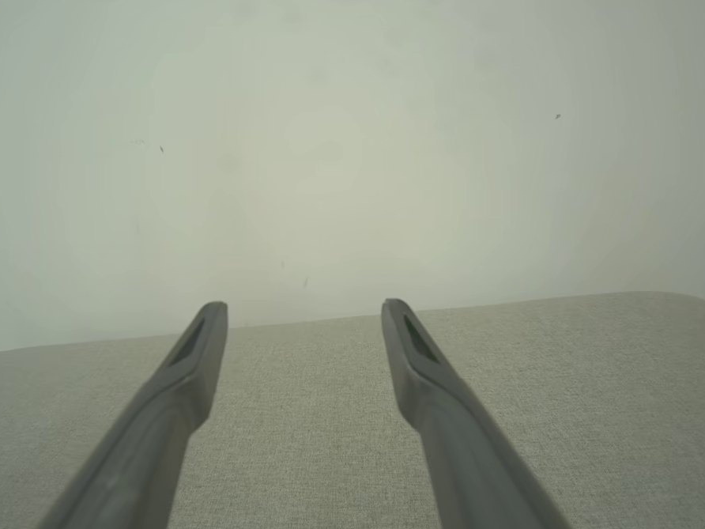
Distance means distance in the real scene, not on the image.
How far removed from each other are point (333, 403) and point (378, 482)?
0.086 m

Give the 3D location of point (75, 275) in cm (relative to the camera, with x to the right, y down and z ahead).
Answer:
(-50.4, 1.8, 66.1)

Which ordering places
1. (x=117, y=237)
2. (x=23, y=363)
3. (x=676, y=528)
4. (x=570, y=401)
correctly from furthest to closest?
(x=117, y=237), (x=23, y=363), (x=570, y=401), (x=676, y=528)

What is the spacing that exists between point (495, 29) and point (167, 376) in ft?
2.023

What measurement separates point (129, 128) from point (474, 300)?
611mm

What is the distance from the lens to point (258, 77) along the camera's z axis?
0.569 metres

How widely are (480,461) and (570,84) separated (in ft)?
2.060

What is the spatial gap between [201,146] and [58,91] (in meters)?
0.243

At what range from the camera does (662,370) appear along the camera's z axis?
323 mm

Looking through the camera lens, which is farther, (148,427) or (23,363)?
(23,363)

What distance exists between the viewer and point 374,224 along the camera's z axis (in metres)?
0.620

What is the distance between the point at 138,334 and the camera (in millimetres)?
686

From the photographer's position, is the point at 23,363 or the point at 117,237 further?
the point at 117,237

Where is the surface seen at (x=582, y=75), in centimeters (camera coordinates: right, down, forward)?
(30.6, -25.0, 55.8)

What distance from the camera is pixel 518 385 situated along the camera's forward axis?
1.047 feet

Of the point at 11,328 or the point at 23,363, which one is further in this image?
the point at 11,328

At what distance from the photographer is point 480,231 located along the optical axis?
2.024 feet

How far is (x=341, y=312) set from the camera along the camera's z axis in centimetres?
66.0

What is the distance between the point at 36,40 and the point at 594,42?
31.27 inches

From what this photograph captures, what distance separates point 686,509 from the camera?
0.681 feet

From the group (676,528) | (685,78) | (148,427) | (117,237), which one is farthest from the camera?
(117,237)

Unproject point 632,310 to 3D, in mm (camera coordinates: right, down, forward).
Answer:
(307, 51, 442)

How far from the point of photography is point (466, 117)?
1.892 ft
